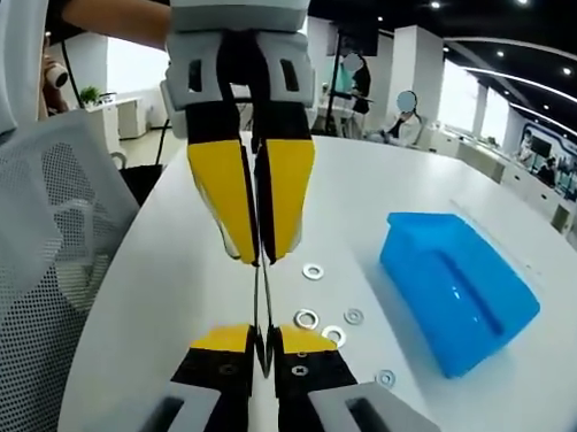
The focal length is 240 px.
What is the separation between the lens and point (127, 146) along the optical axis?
302.9 cm

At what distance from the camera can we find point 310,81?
0.11 m

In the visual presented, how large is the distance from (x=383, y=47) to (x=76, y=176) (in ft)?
16.83

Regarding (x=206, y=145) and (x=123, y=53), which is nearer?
(x=206, y=145)

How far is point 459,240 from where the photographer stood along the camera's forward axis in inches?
9.79

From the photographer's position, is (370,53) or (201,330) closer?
(201,330)

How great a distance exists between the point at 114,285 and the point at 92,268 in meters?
0.07

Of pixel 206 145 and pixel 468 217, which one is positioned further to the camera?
pixel 468 217

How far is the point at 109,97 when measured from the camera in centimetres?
308.9

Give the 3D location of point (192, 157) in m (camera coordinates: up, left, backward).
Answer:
(0.022, 0.035, -0.083)

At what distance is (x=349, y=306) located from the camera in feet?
0.64

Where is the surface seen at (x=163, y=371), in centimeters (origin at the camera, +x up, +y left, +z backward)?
(-10.2, 7.8, -11.9)

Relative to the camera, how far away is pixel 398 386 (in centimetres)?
12.8

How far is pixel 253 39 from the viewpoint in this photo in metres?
0.11

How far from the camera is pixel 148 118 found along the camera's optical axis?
378.1 cm

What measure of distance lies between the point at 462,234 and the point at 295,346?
26.3cm

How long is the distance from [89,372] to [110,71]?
5254 millimetres
